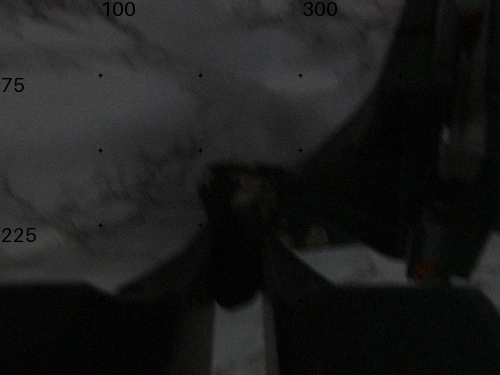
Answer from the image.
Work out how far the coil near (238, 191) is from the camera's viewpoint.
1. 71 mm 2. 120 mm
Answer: 2
